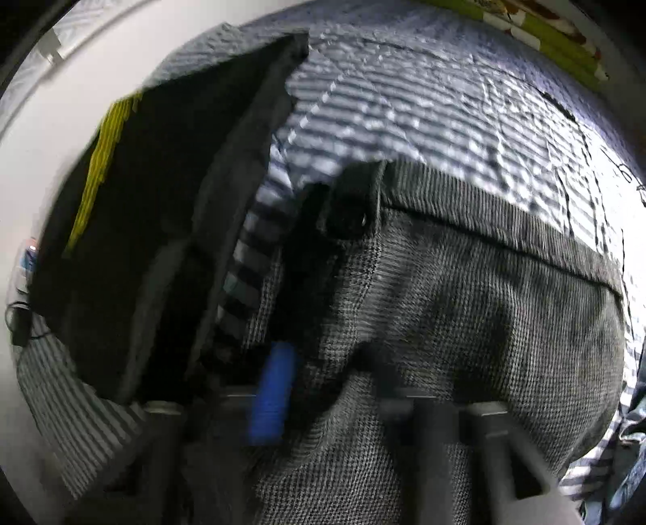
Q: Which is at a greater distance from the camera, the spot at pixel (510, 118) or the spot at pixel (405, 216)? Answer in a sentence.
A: The spot at pixel (510, 118), it's more distant.
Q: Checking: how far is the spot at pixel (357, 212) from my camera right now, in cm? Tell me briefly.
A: Roughly 13.2 centimetres from the viewpoint.
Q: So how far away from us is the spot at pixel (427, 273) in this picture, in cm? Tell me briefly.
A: Roughly 13.6 centimetres from the viewpoint.
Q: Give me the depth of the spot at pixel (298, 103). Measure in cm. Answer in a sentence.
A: The depth is 18.7 centimetres.
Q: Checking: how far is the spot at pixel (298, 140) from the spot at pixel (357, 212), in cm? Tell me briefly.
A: roughly 9.0 centimetres
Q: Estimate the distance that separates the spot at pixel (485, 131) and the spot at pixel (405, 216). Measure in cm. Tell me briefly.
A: Looks like 14.8 centimetres.
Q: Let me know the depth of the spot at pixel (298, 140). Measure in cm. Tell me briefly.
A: Roughly 17.3 centimetres.
